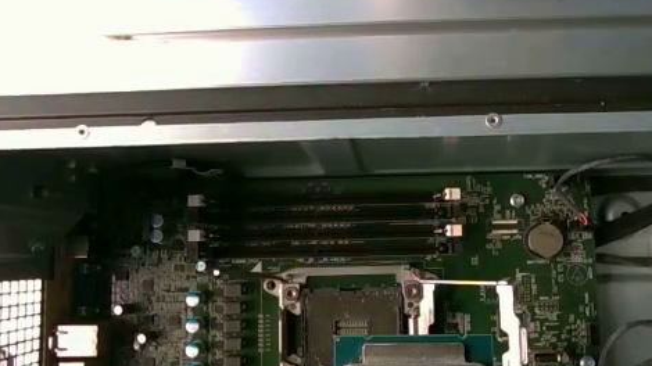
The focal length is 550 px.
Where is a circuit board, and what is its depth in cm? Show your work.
Location: (493, 228)
Edges: (124, 322), (596, 309)
Apparent size = sqrt((596 - 124)^2 + (322 - 309)^2) = 472 px
Physical size ≈ 27.8 cm
Depth = focal length * physical size / apparent size = 550 * 27.8 / 472 = 32.4 cm
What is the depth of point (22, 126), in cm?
18.4
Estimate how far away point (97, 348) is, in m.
0.298
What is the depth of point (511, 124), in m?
0.180
